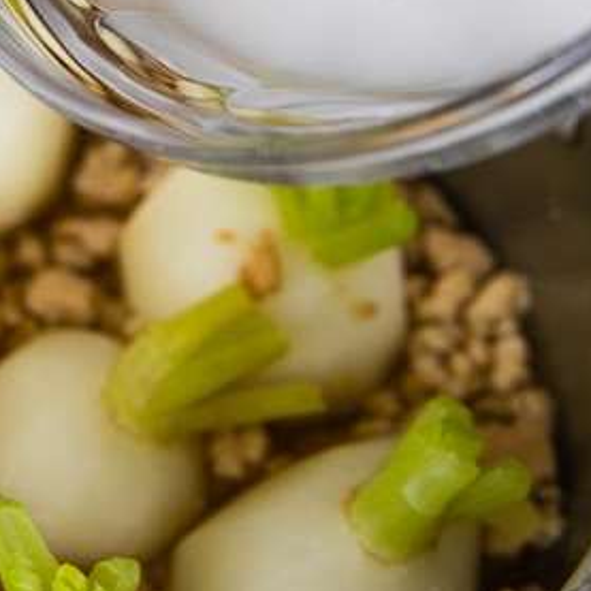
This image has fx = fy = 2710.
Query: What is the distance between the spot at <188, 340> and the green turnip stem at pixel <205, 372>, measured point to point? Roughly is fine.
Result: 6mm
Query: What is the distance between the spot at <402, 135> and the spot at <186, 474>, measured point to point? Roughly is fine.
Result: 115mm
Query: depth from camera for the green turnip stem at pixel <205, 372>
Roughly is fine.
Result: 460mm
Query: Distance from camera to the spot at <402, 135>: does it exceed 200mm? (Y/N)
Result: Y
Query: How far does the camera sit from the spot at <186, 474>? Roughly is fine.
Result: 470mm
Query: The spot at <188, 340> — depth? Roughly is fine.
Result: 460mm
